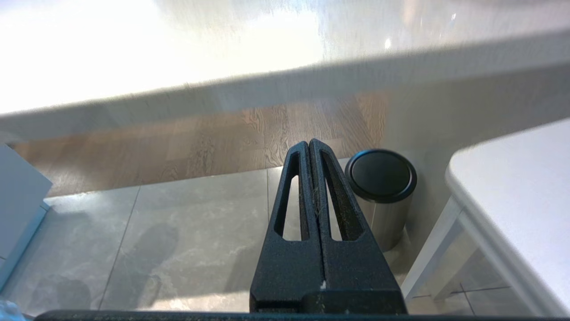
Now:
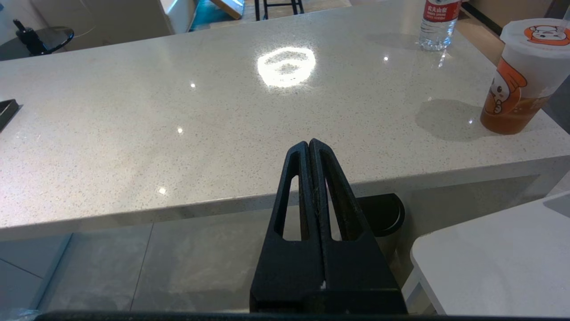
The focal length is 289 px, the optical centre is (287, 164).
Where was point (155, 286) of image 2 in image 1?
[134, 267]
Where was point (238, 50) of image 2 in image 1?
out of view
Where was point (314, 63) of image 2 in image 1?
out of view
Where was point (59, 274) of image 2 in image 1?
[28, 257]
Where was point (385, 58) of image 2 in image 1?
out of view
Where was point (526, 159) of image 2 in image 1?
out of view
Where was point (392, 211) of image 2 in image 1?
[400, 175]
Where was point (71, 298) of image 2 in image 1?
[39, 282]
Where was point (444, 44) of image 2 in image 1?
out of view
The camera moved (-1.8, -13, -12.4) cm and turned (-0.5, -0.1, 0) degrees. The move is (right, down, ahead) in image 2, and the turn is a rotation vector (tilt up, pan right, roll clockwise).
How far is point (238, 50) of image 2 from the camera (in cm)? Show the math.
In image 1: out of view, so can't triangulate
Estimated depth ≈ 70.9 cm
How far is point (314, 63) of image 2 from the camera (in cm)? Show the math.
In image 1: out of view, so can't triangulate
Estimated depth ≈ 63.4 cm
